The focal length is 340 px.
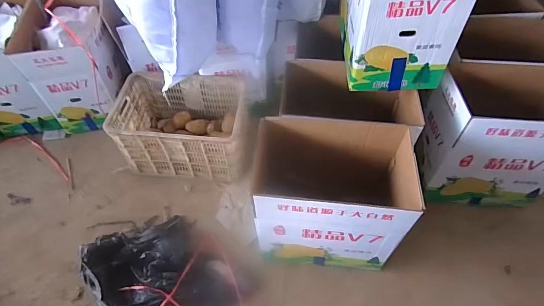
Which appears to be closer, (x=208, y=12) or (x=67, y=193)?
(x=208, y=12)

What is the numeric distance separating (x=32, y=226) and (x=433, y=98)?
1.626 m

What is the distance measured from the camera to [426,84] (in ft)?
3.583

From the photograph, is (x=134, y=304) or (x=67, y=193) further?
(x=67, y=193)

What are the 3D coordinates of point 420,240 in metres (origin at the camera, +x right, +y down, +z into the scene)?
(0.600, 0.352, 1.357)

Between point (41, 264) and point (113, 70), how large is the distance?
34.06 inches

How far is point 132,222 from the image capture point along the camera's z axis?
1369 mm

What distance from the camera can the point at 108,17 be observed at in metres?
1.451

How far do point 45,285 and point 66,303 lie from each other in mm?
117

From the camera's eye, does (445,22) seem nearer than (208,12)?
Yes

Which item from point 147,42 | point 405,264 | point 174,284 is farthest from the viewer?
point 405,264

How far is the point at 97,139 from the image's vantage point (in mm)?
1588

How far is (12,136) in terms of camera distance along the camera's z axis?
1.636 meters

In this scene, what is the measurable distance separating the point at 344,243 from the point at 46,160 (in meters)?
1.384

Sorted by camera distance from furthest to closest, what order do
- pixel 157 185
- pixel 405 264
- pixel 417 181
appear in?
pixel 157 185
pixel 405 264
pixel 417 181

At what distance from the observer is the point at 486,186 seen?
127.3 centimetres

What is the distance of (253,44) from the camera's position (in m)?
1.176

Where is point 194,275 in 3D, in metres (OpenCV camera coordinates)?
(-0.277, 0.438, 1.202)

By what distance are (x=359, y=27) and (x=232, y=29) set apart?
1.411 ft

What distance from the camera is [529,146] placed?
3.604ft

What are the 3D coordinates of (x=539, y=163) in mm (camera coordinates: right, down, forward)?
(904, 36, 1138)

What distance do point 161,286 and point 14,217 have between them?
722 mm

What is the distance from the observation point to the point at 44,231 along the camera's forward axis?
131.7cm
